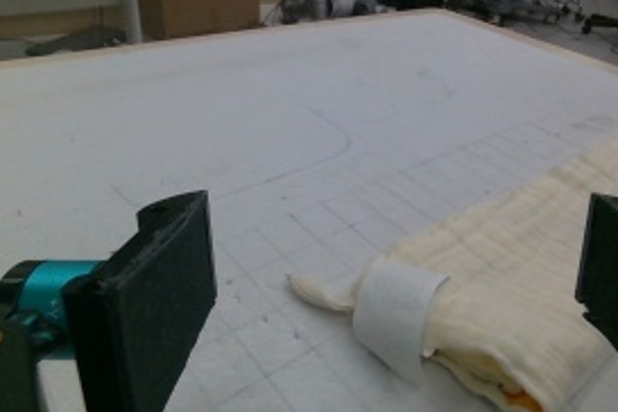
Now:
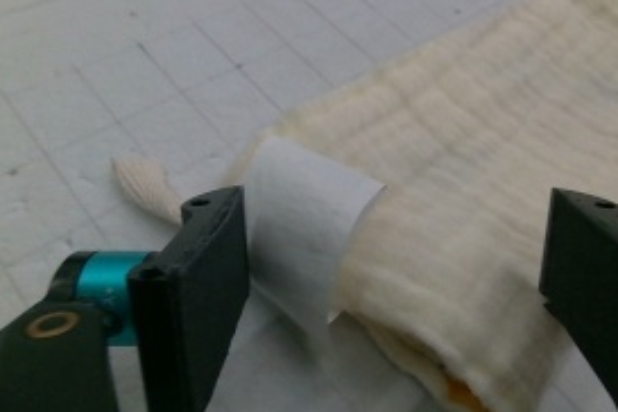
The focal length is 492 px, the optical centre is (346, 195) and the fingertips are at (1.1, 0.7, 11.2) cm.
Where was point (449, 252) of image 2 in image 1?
[495, 313]
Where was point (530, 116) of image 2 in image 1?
[541, 248]
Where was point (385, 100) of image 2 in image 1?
[448, 238]
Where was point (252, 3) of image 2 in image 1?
[354, 190]
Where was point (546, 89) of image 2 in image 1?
[550, 232]
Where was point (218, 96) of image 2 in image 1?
[341, 243]
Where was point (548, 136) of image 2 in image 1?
[554, 259]
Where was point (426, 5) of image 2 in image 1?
[465, 188]
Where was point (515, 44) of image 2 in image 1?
[525, 207]
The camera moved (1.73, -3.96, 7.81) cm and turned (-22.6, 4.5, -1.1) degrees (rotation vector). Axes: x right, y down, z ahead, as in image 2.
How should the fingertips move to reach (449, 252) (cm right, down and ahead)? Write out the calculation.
Match in image 1: (495, 313)
Lens distortion: small
With the camera's turn undone = (495, 313) rotated by (22.6, -4.5, 1.1) degrees = (451, 118)
Parallax in y = 118 − 252 = -134 px
Pixels from centre = 118 − 195 = -77 px
Depth = (focal length × move down − pixels from centre × move ahead) ÷ parallax = (492 × (-3.96) − (-77) × 7.81) ÷ (-134) = (-1948.32 − (-601.37)) ÷ (-134) = -1346.95 ÷ (-134) = 10.1 cm
Right of the camera = (x − centre x) × depth ÷ focal length = (449 − 346) × 10.1 ÷ 492 = 2.1 cm
Down from the camera = (y − centre y) × depth ÷ focal length = (252 − 195) × 10.1 ÷ 492 = 1.2 cm
From the fingertips = (right, down, depth) − fingertips = (2.1, 1.2, 10.1) − (1.1, 0.7, 11.2) = (1.0, 0.5, -1.1) cm
Between the fingers? yes
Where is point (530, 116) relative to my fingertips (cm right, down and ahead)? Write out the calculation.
Match in image 1: (541, 248)
Lens distortion: small
With the camera's turn undone = (541, 248) rotated by (22.6, -4.5, 1.1) degrees = (504, 54)
Parallax in y = 54 − 116 = -62 px
Pixels from centre = 54 − 195 = -141 px
Depth = (focal length × move down − pixels from centre × move ahead) ÷ parallax = (492 × (-3.96) − (-141) × 7.81) ÷ (-62) = (-1948.32 − (-1101.21)) ÷ (-62) = -847.11 ÷ (-62) = 13.7 cm
Right of the camera = (x − centre x) × depth ÷ focal length = (530 − 346) × 13.7 ÷ 492 = 5.1 cm
Down from the camera = (y − centre y) × depth ÷ focal length = (116 − 195) × 13.7 ÷ 492 = -2.2 cm
From the fingertips = (right, down, depth) − fingertips = (5.1, -2.2, 13.7) − (1.1, 0.7, 11.2) = (4.0, -2.9, 2.5) cm
Between the fingers? no
